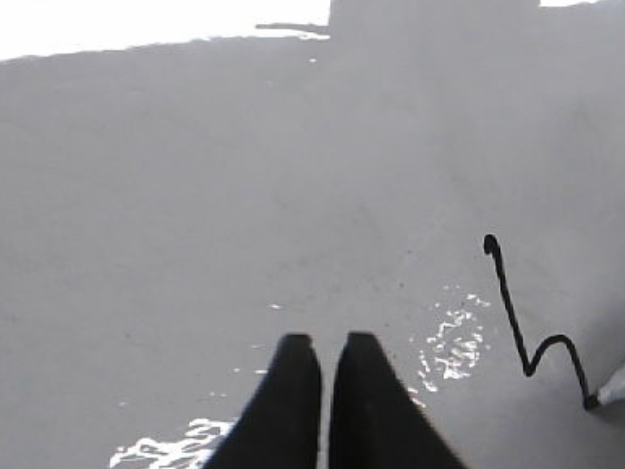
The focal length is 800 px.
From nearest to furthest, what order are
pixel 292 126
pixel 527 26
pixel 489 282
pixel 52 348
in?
pixel 52 348 → pixel 292 126 → pixel 489 282 → pixel 527 26

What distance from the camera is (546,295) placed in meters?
0.349

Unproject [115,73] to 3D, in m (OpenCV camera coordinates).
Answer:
(-0.069, -0.056, 0.277)

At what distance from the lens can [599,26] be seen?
0.390m

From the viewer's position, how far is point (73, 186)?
26.5 centimetres

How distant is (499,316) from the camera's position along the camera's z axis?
1.095 ft

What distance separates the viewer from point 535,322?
0.343 metres

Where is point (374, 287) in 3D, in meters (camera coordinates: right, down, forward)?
(0.024, 0.020, 0.310)

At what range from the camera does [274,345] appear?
0.288 meters

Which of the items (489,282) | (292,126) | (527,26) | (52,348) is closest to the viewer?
(52,348)

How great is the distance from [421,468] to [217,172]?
0.717 feet

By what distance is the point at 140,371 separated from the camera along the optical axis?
26.6 centimetres

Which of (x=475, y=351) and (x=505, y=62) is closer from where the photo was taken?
(x=475, y=351)

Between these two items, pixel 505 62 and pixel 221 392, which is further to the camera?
pixel 505 62

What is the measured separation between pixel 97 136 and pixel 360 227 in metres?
0.104

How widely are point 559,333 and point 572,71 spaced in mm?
125

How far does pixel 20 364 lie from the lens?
9.85 inches

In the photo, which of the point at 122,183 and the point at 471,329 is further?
the point at 471,329

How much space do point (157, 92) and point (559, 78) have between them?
19.5 centimetres

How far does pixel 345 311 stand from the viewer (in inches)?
11.90

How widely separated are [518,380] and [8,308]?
19.8cm

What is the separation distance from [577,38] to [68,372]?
0.277m

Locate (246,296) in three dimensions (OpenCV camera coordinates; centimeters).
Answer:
(-2.3, 2.2, 28.6)
